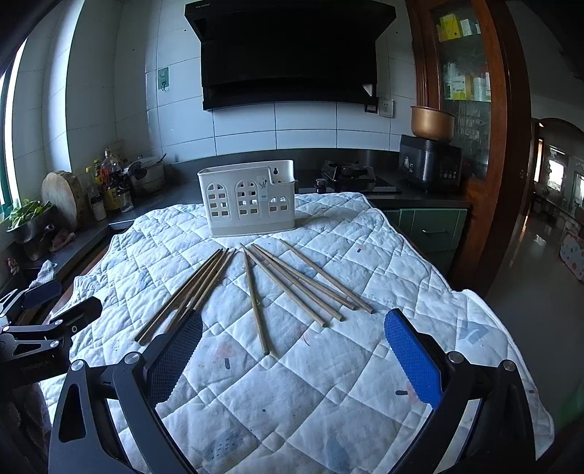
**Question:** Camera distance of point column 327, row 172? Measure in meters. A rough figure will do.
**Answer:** About 1.00 meters.

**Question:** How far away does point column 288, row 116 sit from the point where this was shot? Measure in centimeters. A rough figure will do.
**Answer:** About 104 centimeters.

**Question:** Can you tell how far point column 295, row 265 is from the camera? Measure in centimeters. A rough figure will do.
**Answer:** About 38 centimeters.

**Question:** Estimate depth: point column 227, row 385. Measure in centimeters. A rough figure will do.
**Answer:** About 19 centimeters.

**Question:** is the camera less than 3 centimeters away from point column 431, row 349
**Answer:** No.

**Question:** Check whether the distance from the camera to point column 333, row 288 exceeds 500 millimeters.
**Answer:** No.

